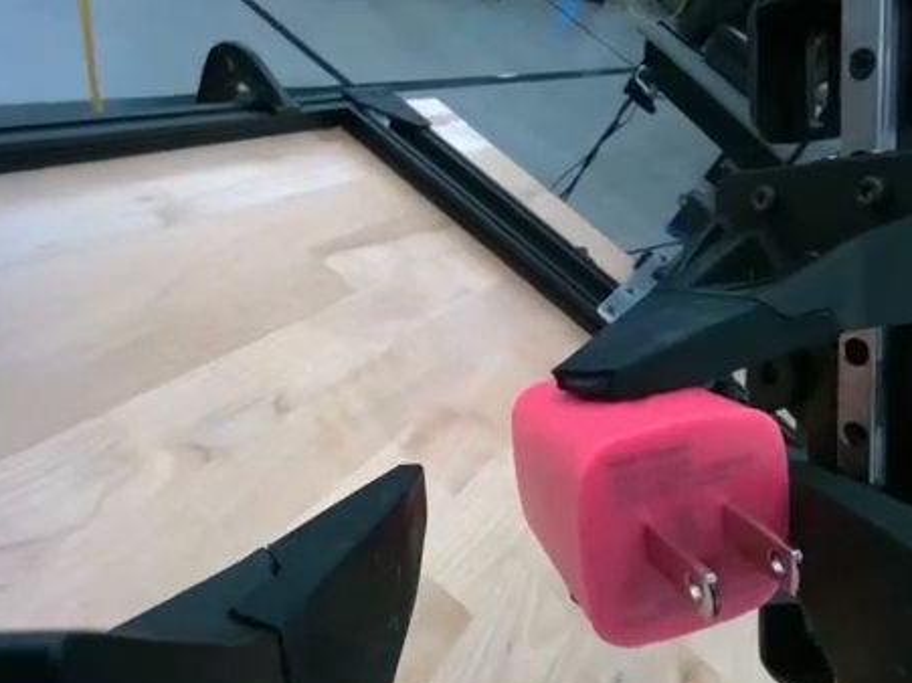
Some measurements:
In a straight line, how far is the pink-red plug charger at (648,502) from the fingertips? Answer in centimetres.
1.5 centimetres.
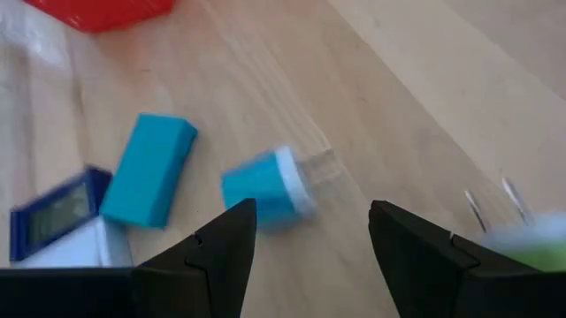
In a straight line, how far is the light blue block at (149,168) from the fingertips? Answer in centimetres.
10.0 centimetres.
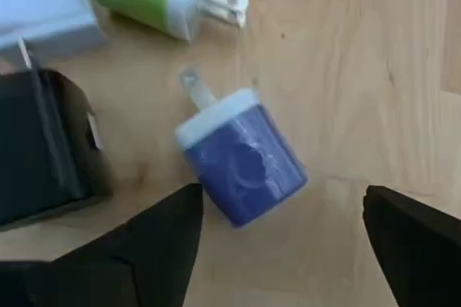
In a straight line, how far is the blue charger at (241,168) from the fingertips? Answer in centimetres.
2.4 centimetres.
